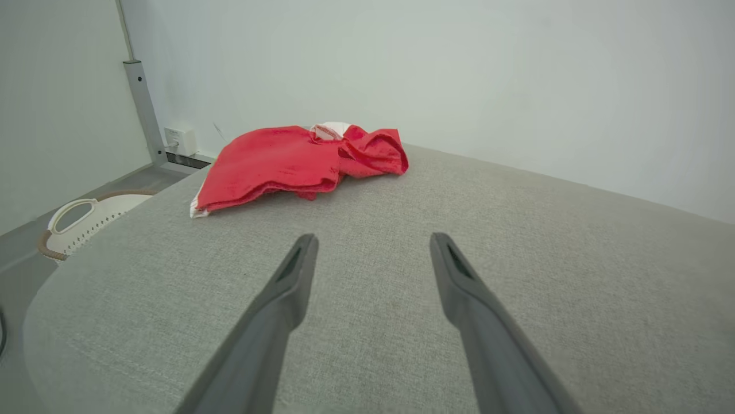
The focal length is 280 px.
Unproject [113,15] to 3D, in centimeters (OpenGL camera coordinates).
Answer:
(-64.3, 46.3, -67.4)

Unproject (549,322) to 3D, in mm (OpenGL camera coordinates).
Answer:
(136, -93, -206)

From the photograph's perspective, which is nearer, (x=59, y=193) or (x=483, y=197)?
(x=483, y=197)

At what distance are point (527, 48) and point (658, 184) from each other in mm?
482

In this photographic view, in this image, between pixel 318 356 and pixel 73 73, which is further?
pixel 73 73

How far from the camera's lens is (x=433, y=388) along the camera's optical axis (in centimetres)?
16.4

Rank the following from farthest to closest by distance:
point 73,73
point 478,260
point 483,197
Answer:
1. point 73,73
2. point 483,197
3. point 478,260

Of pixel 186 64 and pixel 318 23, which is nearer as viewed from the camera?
pixel 318 23

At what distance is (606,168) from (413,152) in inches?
22.51

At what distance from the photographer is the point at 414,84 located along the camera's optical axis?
2.258ft

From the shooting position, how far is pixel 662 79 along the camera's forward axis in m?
0.560

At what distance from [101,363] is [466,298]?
0.707 ft

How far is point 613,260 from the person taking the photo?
26.7 centimetres

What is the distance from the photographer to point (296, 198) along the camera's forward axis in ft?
0.992

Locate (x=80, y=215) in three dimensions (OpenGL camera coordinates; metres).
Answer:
(-0.592, -0.038, -0.555)

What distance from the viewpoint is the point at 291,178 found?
0.261 m

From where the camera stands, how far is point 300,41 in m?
0.708

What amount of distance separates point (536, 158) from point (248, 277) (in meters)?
0.735

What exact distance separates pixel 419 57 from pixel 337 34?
20.7 centimetres

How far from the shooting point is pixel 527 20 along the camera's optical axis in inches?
22.41

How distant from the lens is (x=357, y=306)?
0.205m

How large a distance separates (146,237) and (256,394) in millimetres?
256

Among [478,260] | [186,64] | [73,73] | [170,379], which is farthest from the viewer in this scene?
[186,64]
